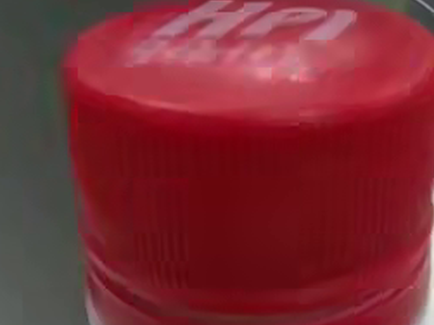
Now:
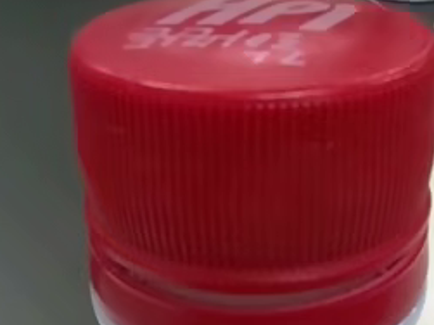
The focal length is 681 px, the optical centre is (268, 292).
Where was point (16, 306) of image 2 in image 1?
out of view
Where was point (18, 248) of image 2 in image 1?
out of view
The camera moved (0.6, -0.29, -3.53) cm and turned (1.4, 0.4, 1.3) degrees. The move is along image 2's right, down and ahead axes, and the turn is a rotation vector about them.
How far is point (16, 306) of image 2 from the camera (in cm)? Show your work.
Match in image 1: out of view, so can't triangulate
Depth by eye ≈ 22.3 cm
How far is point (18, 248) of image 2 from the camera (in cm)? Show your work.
Match in image 1: out of view, so can't triangulate
Depth by eye ≈ 19.7 cm
